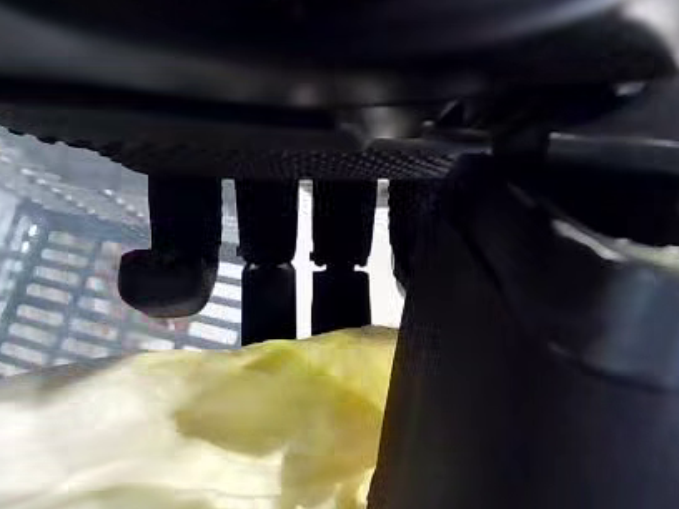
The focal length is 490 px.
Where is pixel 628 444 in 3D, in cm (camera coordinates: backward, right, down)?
(-4.5, 2.5, 1.7)

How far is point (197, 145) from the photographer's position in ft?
0.229

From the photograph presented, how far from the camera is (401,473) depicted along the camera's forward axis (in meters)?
0.067

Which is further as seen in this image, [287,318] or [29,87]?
[287,318]

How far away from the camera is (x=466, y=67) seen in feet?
0.168

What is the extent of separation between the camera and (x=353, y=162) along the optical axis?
0.080 metres

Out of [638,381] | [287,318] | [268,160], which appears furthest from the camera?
[287,318]

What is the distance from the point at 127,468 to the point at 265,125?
0.086 metres

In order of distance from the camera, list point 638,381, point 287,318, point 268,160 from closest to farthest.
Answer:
point 638,381 < point 268,160 < point 287,318

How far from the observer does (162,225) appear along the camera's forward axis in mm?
119

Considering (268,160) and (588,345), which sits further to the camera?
(268,160)

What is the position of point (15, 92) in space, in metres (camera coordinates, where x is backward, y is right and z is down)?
(-0.056, -0.038, -0.019)

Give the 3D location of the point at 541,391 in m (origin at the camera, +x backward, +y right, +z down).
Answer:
(-0.048, 0.019, 0.013)

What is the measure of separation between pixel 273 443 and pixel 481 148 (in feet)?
0.232

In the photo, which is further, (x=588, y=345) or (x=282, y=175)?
(x=282, y=175)

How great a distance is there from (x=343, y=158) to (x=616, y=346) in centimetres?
4.7

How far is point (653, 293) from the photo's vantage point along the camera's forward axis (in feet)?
0.141

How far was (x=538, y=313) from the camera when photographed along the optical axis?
0.157 feet

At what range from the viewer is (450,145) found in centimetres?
6.8

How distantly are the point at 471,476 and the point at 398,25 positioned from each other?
0.154 feet

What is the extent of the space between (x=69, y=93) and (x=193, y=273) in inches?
2.64

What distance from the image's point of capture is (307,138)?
6.4 cm
